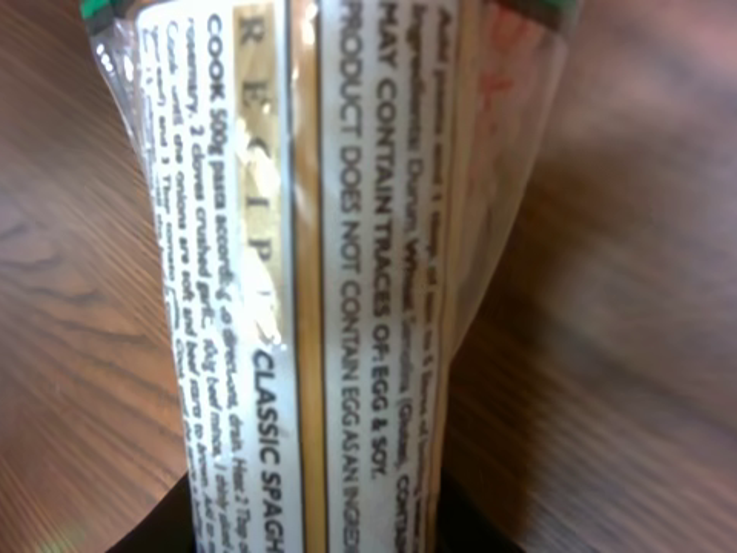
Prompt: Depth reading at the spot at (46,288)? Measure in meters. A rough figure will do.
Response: 0.22m.

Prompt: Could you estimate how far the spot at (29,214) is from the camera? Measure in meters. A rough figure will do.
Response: 0.22m.

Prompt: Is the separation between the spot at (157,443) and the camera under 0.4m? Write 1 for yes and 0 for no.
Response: 1

